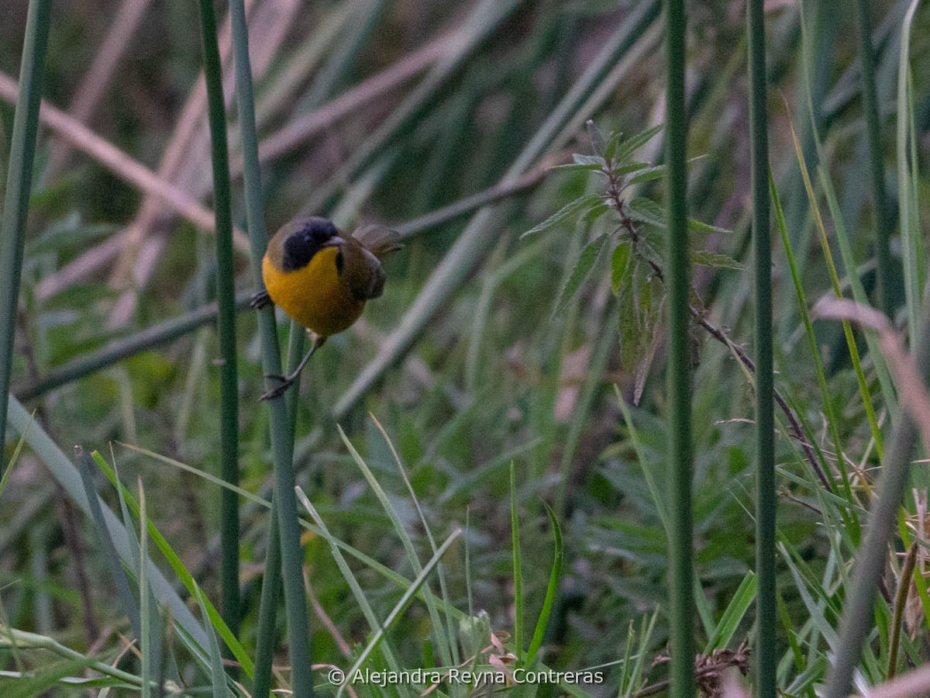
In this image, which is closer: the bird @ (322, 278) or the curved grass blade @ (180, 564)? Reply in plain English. The curved grass blade, it seems.
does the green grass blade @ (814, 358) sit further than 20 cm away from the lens Yes.
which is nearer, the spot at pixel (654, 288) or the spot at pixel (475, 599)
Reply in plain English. The spot at pixel (654, 288), by the look of it.
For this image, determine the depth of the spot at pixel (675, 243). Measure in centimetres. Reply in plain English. 48.4 cm.
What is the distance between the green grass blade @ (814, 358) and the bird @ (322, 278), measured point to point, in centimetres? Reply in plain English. approx 24.4 cm
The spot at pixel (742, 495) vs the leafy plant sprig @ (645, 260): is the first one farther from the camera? Yes.
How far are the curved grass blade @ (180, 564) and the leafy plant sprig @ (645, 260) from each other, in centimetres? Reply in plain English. It's about 23.7 cm.
